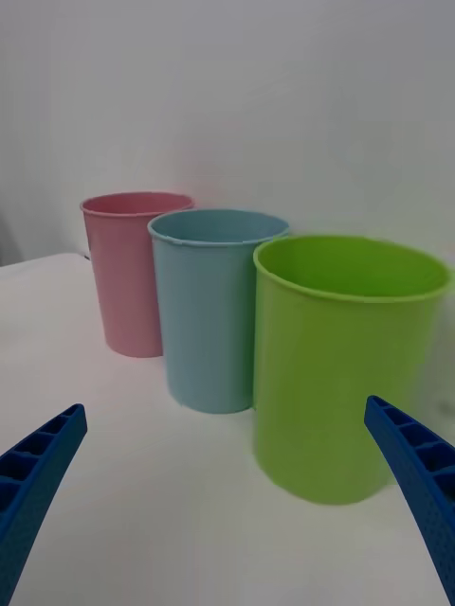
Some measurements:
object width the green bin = 143 mm
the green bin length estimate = 263 mm
